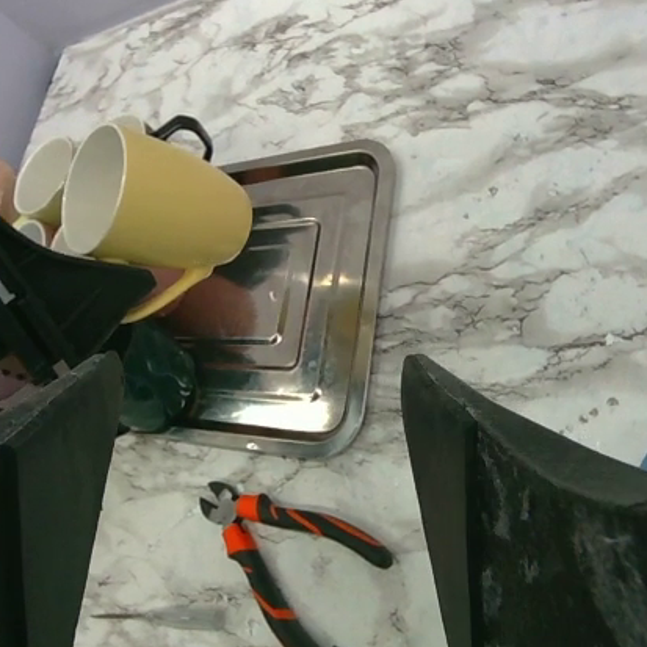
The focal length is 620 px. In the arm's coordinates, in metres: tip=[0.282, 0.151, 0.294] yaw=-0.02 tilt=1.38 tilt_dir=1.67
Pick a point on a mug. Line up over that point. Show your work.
Mug: pixel (143, 206)
Going straight down, the gripper lands at: (527, 505)
Gap right in the image ≈ -0.138 m
Gap up in the image ≈ 0.151 m
Image right, in the arm's axes = (cos(yaw), sin(yaw)) = (cos(-0.02), sin(-0.02)) = (1.000, -0.020)
Image up, in the arm's axes = (-sin(yaw), cos(yaw)) = (0.020, 1.000)
Move = gap right * image right + gap up * image up = -0.138 * (1.000, -0.020) + 0.151 * (0.020, 1.000) = (-0.135, 0.154) m
Goal = tip + move = (0.282, 0.151) + (-0.135, 0.154) = (0.147, 0.305) m
Length of the move = sqrt((-0.135)^2 + 0.154^2) = 0.205 m
Lined up before the move (within 0.02 m)? 0.205 >= 0.02, so no
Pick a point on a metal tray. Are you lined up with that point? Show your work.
Metal tray: pixel (274, 328)
Going straight down, the gripper lands at: (527, 505)
Gap right in the image ≈ -0.170 m
Gap up in the image ≈ 0.153 m
Image right, in the arm's axes = (cos(yaw), sin(yaw)) = (cos(-0.02), sin(-0.02)) = (1.000, -0.020)
Image up, in the arm's axes = (-sin(yaw), cos(yaw)) = (0.020, 1.000)
Move = gap right * image right + gap up * image up = -0.170 * (1.000, -0.020) + 0.153 * (0.020, 1.000) = (-0.167, 0.156) m
Goal = tip + move = (0.282, 0.151) + (-0.167, 0.156) = (0.115, 0.307) m
Length of the move = sqrt((-0.167)^2 + 0.156^2) = 0.229 m
Lined up (within 0.02 m)? 0.229 >= 0.02, so no
